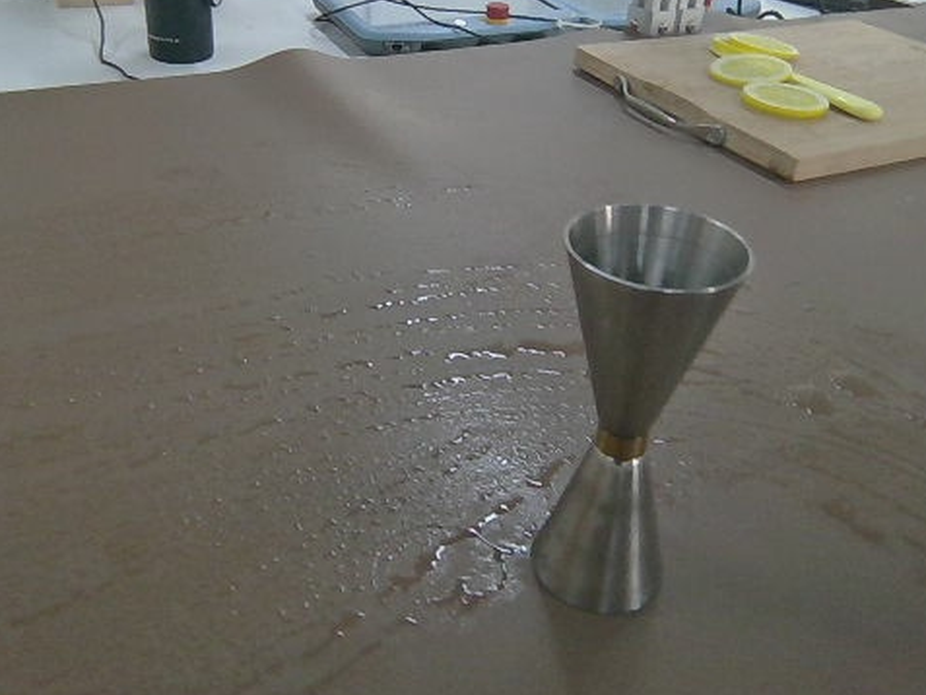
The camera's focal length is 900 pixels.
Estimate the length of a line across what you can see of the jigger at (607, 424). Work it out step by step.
Physical size: about 12.3 cm
Opposite edges: (557, 597), (670, 209)
Size in pixels = sqrt((670 - 557)^2 + (597 - 209)^2) = 404 px
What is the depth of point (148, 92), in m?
0.620
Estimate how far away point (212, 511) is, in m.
0.296
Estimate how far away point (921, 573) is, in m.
0.291
